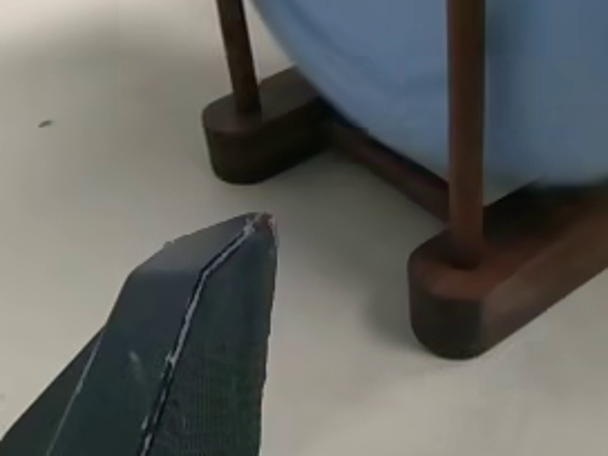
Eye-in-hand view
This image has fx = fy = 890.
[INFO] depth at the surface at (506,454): 185 mm
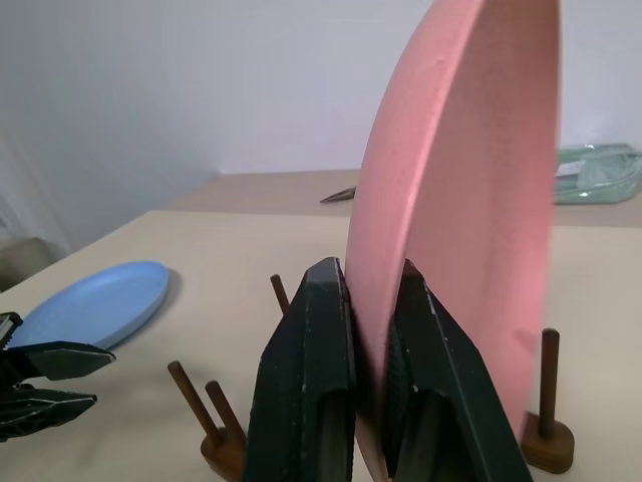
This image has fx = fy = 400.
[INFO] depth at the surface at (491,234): 184 mm
